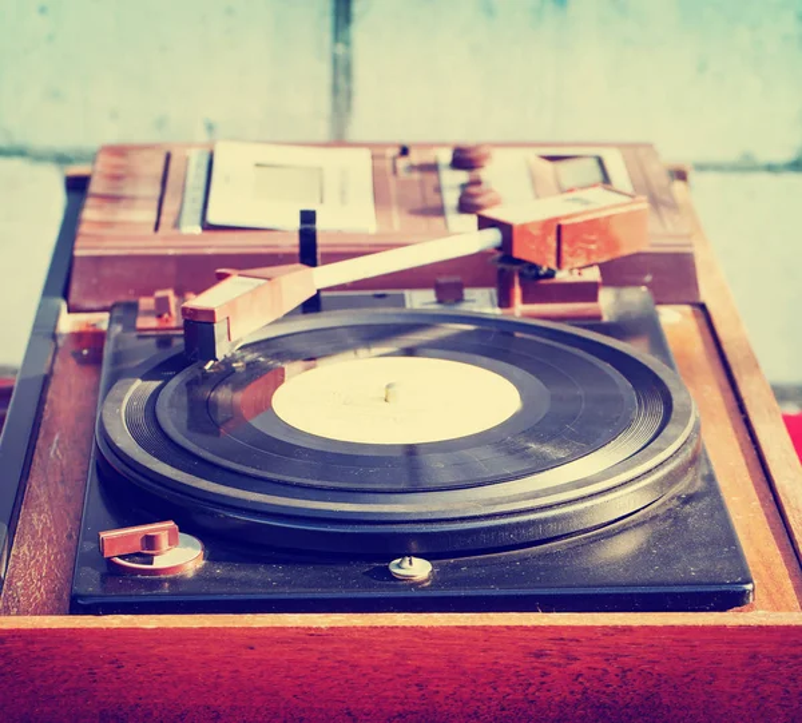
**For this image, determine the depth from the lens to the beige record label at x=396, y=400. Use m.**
0.759 metres.

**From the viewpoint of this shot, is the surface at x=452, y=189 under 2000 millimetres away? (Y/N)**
Y.

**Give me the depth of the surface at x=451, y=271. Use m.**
0.896 metres.

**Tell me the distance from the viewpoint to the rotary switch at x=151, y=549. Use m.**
0.662 metres.

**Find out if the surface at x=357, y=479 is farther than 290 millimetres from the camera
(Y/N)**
Y.

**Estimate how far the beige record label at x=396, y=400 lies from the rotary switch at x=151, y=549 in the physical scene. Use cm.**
13.2 centimetres.

